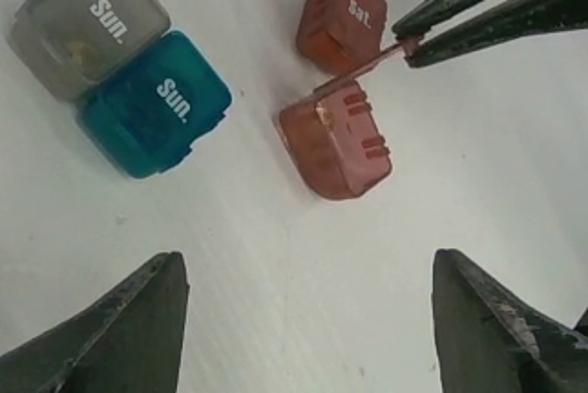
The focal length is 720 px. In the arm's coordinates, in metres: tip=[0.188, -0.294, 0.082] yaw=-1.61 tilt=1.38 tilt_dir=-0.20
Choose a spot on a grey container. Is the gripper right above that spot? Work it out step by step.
Grey container: pixel (77, 30)
Going straight down, the gripper lands at: (133, 330)
Gap right in the image ≈ -0.038 m
Gap up in the image ≈ 0.070 m
Image right, in the arm's axes = (cos(yaw), sin(yaw)) = (cos(-1.61), sin(-1.61)) = (-0.039, -0.999)
Image up, in the arm's axes = (-sin(yaw), cos(yaw)) = (0.999, -0.039)
Move = gap right × image right + gap up × image up = -0.038 × (-0.039, -0.999) + 0.070 × (0.999, -0.039) = (0.071, 0.035) m
New position = tip + move = (0.188, -0.294) + (0.071, 0.035) = (0.259, -0.259) m
Distance to move = √(0.071² + 0.035²) = 0.079 m
Lined up (within 0.02 m)? 0.079 ≥ 0.02, so no
